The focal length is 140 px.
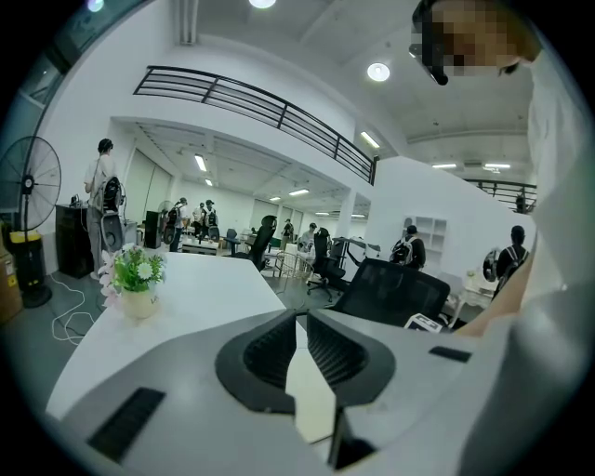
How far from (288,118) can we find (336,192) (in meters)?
2.590

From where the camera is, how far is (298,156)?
8.167 feet

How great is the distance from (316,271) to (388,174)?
3392 millimetres

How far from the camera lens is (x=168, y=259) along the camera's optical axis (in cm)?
62.1

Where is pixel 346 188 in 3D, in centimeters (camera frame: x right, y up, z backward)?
(120.8, 126.2, -330.7)

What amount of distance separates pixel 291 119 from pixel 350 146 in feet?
5.824

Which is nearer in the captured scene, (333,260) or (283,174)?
(333,260)

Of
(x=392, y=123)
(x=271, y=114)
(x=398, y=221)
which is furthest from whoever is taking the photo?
(x=392, y=123)

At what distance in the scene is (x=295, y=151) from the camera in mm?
2434

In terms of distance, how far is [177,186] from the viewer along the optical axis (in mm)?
4498

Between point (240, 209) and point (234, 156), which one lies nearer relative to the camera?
point (234, 156)

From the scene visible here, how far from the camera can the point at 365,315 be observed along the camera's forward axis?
0.628 metres

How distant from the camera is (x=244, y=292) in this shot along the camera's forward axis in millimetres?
559

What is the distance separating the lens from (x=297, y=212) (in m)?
5.337

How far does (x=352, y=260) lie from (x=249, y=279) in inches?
95.13

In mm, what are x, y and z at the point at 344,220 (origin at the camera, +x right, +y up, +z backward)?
(1152, 439, -3379)

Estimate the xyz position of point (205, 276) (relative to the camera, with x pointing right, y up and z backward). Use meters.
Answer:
(-0.443, -0.184, -0.591)

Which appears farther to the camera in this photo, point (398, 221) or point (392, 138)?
point (392, 138)

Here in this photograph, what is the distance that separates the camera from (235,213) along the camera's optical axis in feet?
18.277

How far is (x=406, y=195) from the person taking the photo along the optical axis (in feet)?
9.254

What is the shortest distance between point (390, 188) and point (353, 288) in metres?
3.648

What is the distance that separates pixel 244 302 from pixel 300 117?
356.2cm

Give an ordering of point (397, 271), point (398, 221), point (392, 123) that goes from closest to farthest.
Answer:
point (397, 271) < point (398, 221) < point (392, 123)
